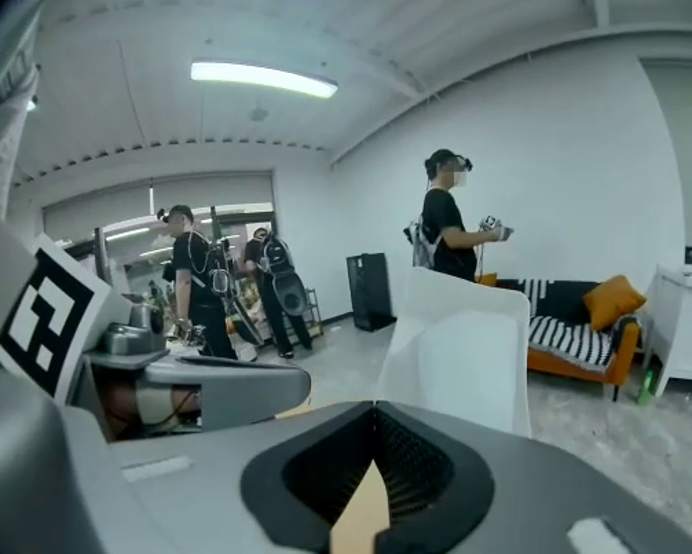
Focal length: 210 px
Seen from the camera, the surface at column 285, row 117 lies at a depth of 2.265 m.
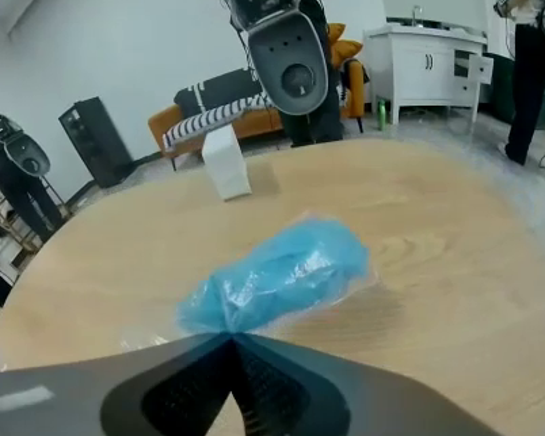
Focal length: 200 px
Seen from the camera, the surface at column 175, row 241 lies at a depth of 0.264 m.
